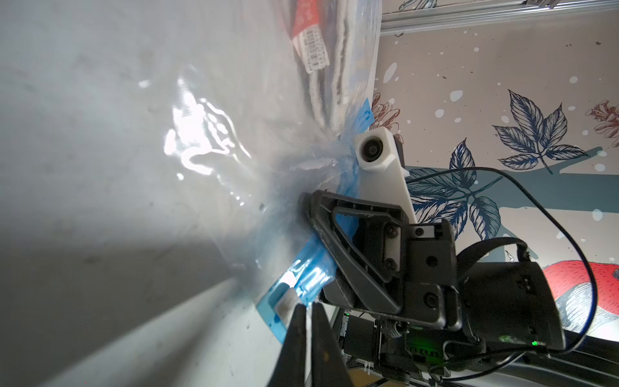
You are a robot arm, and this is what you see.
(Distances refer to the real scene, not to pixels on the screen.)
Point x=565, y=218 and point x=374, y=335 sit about 55.8 cm from each other.
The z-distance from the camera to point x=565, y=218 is 52.9 cm.
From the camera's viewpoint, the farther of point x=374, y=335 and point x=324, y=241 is point x=374, y=335.
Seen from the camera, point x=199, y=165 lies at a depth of 6.7 cm.
